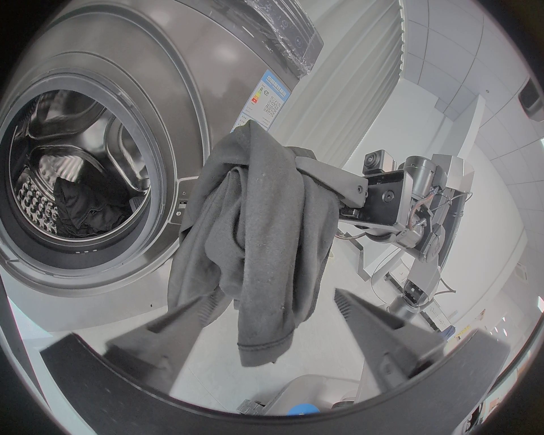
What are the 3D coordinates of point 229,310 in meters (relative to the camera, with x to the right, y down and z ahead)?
(-0.179, 0.397, 0.548)

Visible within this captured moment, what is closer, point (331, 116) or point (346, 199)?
point (346, 199)

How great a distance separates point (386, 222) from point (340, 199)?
0.04m

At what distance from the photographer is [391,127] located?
165.5 centimetres

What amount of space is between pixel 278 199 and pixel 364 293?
1.69 m

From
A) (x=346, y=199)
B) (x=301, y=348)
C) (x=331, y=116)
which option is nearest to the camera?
(x=346, y=199)

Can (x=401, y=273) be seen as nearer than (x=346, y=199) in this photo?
No

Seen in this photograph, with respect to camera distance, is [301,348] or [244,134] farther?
[301,348]

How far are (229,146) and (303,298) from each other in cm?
12.3

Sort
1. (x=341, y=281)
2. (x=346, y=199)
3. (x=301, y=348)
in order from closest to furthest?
(x=346, y=199) → (x=301, y=348) → (x=341, y=281)

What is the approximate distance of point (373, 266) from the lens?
56.53 inches

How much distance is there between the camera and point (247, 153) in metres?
0.09

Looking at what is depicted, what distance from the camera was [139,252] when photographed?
22.2 cm

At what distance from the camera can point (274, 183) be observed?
0.282 feet

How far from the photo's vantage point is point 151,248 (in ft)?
0.78

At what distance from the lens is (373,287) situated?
151.0 centimetres

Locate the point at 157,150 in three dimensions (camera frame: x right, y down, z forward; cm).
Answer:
(-14.4, -8.4, 14.6)

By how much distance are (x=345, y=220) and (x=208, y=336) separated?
59.9 cm

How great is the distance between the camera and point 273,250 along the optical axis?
0.265 feet

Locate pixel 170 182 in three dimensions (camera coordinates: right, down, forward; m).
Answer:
(-0.152, -0.052, 0.191)

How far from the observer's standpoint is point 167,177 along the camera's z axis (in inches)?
7.19

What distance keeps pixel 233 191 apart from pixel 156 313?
1.942 ft

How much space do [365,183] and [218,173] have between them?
0.12 meters
